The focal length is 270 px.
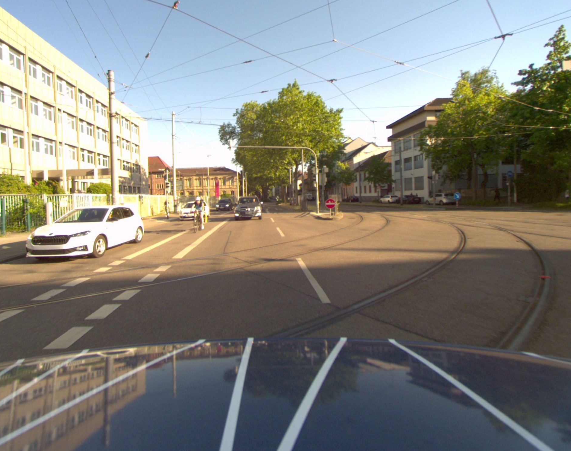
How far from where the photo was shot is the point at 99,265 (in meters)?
6.64

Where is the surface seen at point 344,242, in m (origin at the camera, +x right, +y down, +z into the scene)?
(2.02, 0.57, 10.39)

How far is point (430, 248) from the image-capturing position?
9043 mm

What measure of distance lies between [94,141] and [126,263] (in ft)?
154

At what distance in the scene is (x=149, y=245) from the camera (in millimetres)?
9646

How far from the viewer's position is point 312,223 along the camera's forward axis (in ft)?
55.0

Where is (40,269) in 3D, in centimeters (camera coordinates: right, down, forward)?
(-618, 113, 627)

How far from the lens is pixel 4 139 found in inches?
1093

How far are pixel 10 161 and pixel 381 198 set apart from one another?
55.3 meters

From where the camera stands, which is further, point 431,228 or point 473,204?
point 473,204

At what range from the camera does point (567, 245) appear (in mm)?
9722

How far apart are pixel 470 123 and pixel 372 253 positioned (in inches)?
1185

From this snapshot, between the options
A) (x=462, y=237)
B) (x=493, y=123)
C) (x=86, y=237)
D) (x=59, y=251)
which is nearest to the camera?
(x=59, y=251)

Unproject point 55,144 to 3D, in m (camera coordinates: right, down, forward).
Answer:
(-31.25, -10.81, 32.61)

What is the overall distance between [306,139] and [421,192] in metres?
29.7

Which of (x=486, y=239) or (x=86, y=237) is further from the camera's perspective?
(x=486, y=239)

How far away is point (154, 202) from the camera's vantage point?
24858mm

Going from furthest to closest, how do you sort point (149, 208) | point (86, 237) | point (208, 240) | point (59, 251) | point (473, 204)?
point (473, 204)
point (149, 208)
point (208, 240)
point (86, 237)
point (59, 251)

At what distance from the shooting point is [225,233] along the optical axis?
12162 mm

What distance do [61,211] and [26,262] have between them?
9196 millimetres

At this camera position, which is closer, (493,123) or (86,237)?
(86,237)

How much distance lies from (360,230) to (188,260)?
8969mm

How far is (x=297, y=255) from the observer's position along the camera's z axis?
8.15m
